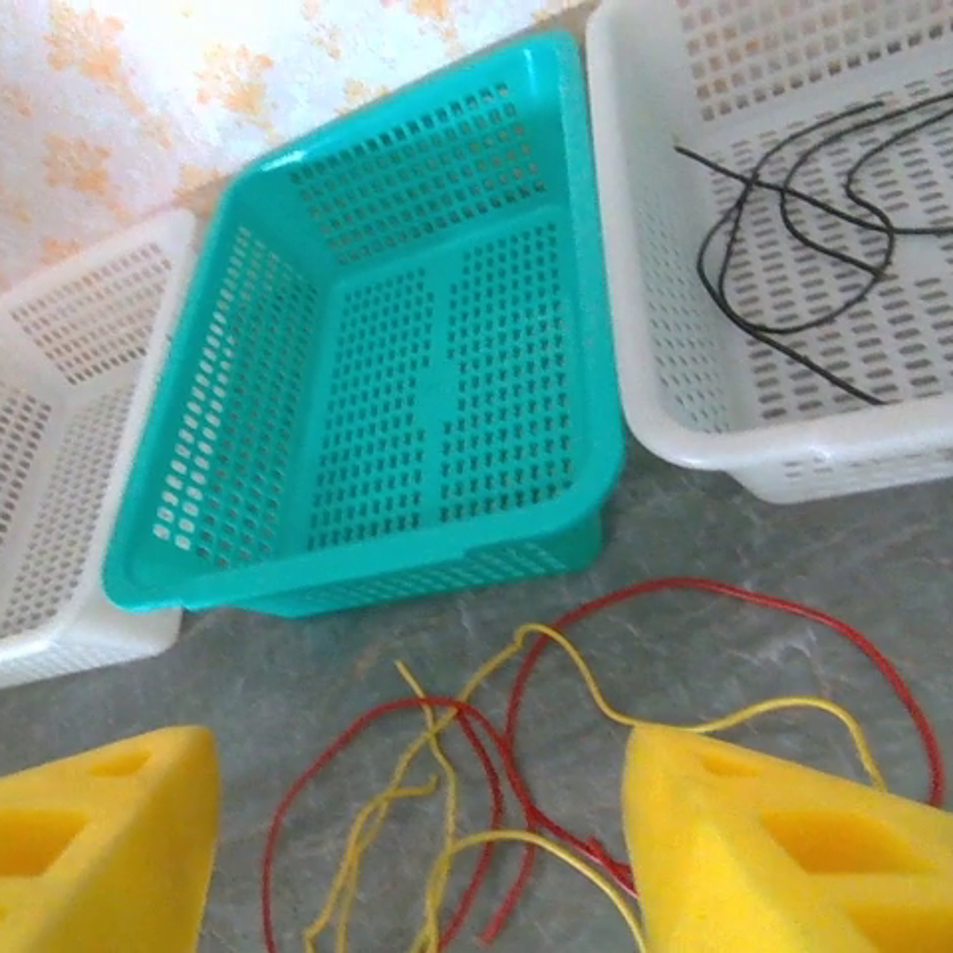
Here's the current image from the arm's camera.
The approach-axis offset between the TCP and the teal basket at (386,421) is 395 millimetres.
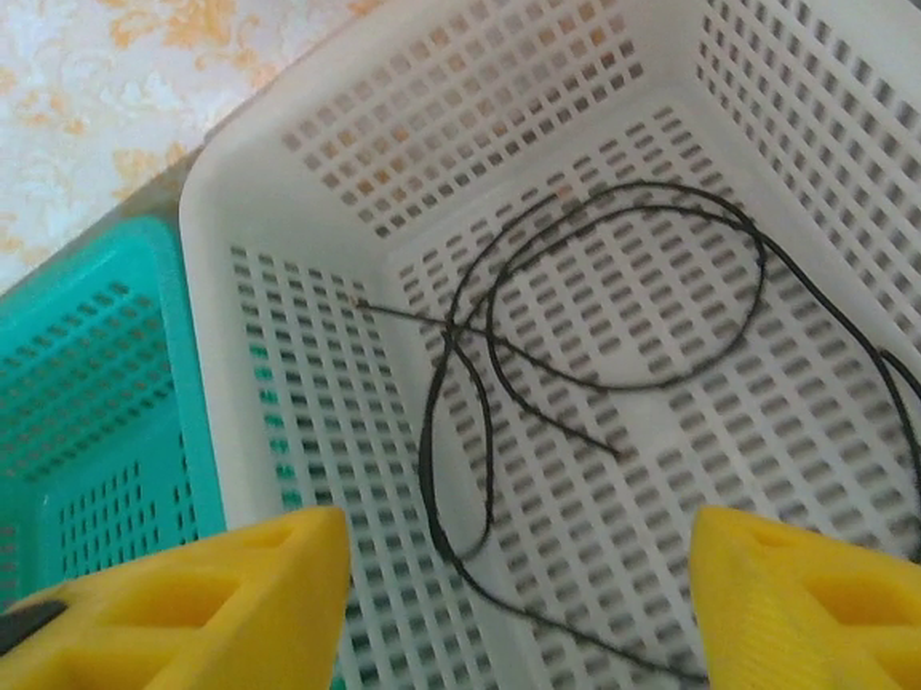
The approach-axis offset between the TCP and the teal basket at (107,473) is 227 millimetres.
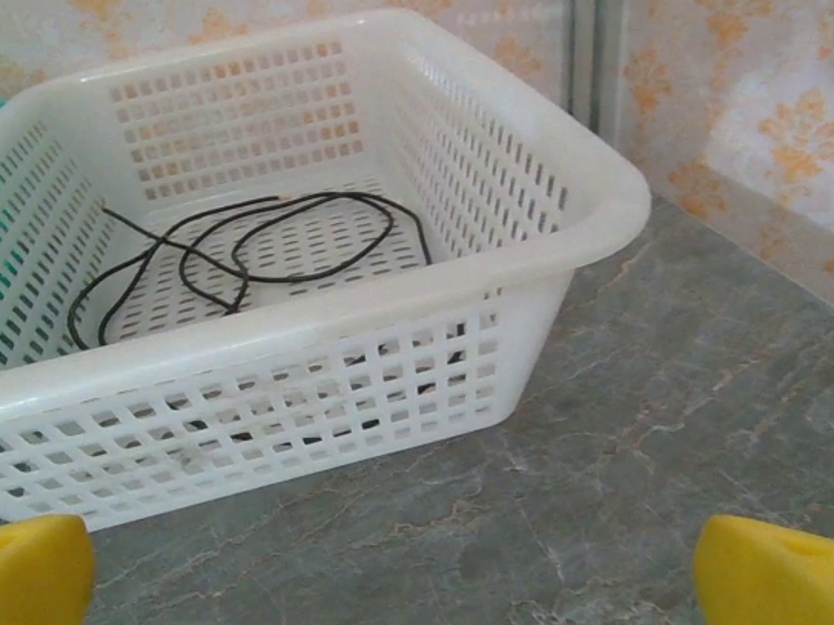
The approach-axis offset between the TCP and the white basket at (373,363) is 83 millimetres.
